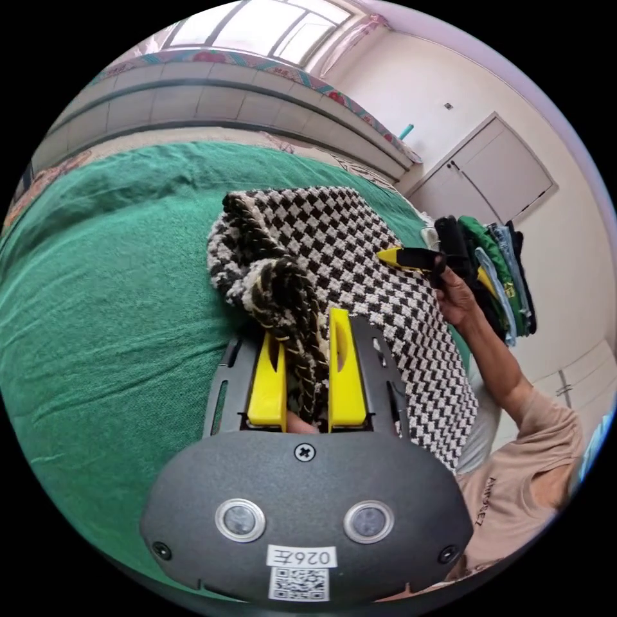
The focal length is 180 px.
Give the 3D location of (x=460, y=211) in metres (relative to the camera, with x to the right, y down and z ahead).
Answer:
(2.034, -1.380, 1.707)

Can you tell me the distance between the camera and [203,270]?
15.9 centimetres

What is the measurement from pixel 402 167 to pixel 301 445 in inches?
119.92

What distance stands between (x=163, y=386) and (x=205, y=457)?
0.11 meters

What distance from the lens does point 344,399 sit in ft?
0.23

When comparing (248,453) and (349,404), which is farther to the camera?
(349,404)

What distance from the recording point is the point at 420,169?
1.82 metres

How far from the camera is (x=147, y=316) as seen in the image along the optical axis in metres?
0.12

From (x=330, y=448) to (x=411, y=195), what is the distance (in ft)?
10.27

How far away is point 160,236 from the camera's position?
146mm

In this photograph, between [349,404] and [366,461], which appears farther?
[349,404]

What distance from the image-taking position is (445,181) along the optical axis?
5.431 feet

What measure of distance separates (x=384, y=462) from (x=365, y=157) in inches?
90.34

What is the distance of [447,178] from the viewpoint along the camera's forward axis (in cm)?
160.9

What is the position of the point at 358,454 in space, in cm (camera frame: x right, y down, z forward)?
(1.5, 4.3, 4.4)

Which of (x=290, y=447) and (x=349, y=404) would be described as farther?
(x=349, y=404)

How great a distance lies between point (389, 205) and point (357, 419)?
2.797 ft

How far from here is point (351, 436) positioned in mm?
49

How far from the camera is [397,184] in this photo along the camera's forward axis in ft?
7.16

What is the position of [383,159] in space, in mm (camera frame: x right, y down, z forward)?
(866, -1830, 1586)

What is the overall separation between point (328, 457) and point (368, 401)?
0.03 meters
